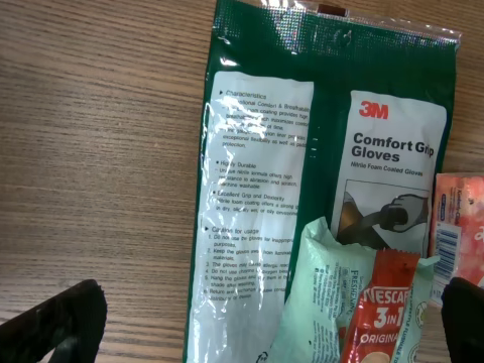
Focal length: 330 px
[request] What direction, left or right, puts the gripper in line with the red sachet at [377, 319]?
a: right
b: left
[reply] a
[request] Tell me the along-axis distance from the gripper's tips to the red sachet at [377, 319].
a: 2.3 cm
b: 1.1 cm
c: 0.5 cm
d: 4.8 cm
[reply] a
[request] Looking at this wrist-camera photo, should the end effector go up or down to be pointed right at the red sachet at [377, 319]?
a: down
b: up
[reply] a
